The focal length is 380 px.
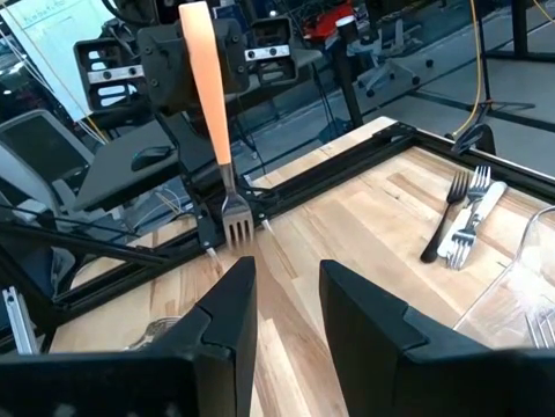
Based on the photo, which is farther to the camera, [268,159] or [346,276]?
[268,159]

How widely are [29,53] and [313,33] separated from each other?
217.8cm

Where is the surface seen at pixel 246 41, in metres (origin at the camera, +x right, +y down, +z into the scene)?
(-0.028, -0.150, 0.335)

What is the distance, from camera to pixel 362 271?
0.485 metres

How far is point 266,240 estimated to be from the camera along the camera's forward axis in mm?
624

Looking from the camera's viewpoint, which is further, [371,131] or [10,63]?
[10,63]

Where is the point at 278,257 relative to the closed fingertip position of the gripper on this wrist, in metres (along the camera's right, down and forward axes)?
(-0.005, 0.056, 0.464)

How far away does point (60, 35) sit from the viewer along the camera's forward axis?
2741 millimetres

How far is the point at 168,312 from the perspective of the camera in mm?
563

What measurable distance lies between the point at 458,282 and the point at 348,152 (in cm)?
37.6

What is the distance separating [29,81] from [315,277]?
3.435 metres

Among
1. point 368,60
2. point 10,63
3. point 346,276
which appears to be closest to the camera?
point 346,276

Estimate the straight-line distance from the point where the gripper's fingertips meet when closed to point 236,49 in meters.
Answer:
0.252

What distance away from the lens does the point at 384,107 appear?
3159 millimetres

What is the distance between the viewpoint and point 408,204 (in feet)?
1.843

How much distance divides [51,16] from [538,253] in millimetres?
3344

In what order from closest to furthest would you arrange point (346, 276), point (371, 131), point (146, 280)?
point (346, 276) < point (146, 280) < point (371, 131)

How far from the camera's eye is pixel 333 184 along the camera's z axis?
684mm

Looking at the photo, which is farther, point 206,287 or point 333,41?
point 333,41

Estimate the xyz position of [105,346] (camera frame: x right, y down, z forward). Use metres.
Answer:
(-0.258, 0.208, 0.550)

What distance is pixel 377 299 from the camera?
0.079 metres

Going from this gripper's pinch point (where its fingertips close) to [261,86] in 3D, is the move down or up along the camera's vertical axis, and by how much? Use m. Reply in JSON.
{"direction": "up", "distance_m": 0.131}

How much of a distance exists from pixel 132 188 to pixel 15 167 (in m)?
2.524

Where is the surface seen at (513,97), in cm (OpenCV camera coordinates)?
(153.6, -71.9, 247.9)

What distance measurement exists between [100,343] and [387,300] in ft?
1.954

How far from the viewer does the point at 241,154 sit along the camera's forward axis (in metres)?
3.392

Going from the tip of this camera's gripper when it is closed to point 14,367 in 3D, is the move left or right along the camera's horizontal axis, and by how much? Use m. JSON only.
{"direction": "left", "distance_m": 0.030}
